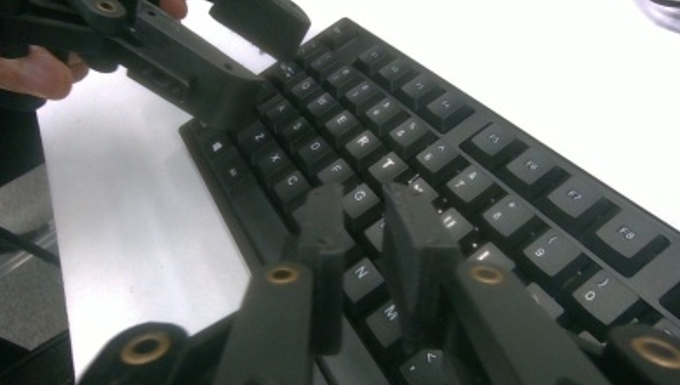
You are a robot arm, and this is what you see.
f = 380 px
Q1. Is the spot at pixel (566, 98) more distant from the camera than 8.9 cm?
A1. Yes

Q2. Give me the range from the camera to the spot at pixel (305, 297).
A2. ~6.4 cm

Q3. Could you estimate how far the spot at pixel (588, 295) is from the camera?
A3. ~11.9 cm

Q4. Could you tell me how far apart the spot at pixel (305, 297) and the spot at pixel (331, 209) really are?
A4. ~3.0 cm

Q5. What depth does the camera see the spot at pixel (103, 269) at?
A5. ~19.9 cm

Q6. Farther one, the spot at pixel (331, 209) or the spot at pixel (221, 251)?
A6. The spot at pixel (221, 251)

